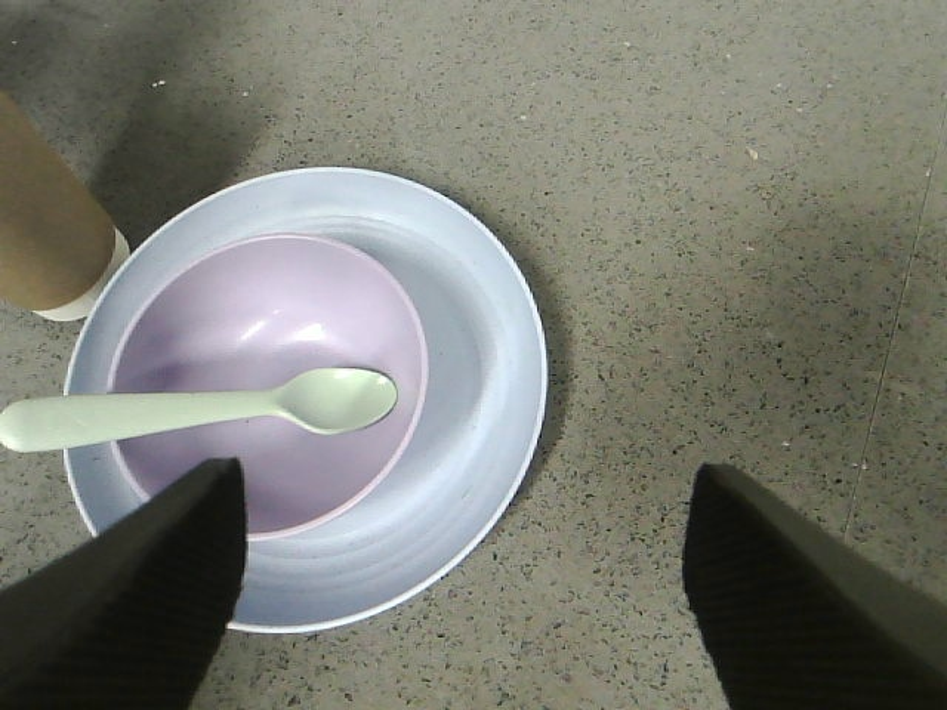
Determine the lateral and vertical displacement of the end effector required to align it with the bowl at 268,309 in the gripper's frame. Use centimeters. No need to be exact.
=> Left: 10 cm, down: 5 cm
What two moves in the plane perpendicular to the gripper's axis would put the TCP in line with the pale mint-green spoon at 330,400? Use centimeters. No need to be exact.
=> Left: 6 cm, down: 8 cm
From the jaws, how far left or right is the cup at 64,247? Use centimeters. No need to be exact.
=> Left: 18 cm
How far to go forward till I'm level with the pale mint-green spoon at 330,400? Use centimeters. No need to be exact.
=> 20 cm
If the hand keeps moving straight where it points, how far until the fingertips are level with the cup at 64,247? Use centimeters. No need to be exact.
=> 23 cm
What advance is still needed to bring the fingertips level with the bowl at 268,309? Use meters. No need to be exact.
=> 0.24 m
